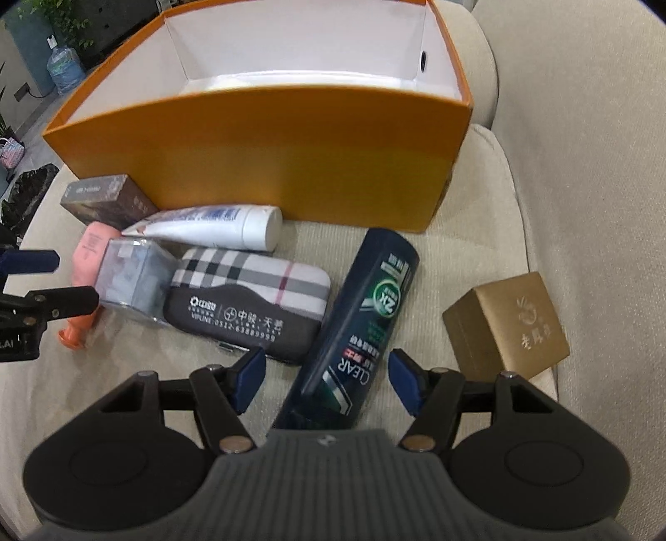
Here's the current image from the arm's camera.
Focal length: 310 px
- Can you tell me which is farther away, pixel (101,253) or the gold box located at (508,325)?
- Pixel (101,253) lies farther out.
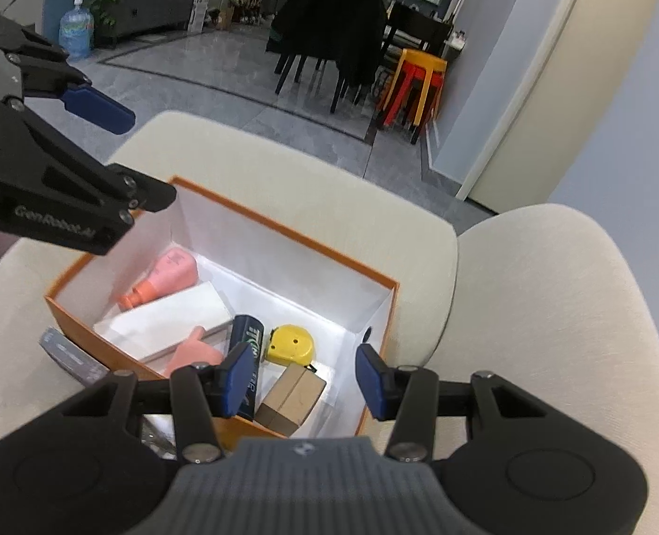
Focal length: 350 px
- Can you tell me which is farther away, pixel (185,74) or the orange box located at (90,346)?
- Pixel (185,74) lies farther out.
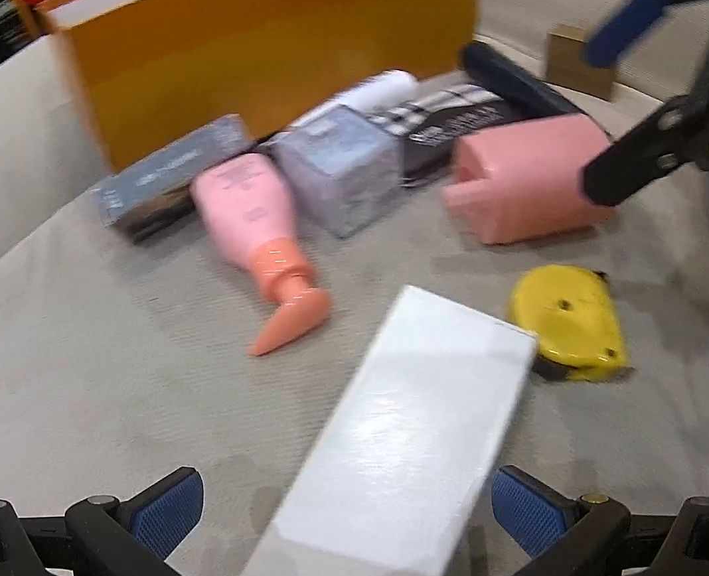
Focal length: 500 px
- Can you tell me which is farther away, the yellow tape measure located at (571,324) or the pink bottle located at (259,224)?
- The pink bottle lies farther out.
